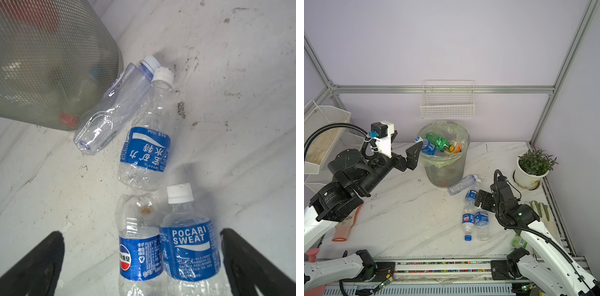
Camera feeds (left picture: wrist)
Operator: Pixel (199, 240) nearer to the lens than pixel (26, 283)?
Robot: no
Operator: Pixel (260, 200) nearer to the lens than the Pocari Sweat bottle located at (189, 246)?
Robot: no
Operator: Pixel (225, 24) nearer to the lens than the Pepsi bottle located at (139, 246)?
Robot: no
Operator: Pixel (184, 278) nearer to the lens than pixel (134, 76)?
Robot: yes
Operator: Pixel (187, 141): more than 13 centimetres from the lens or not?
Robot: yes
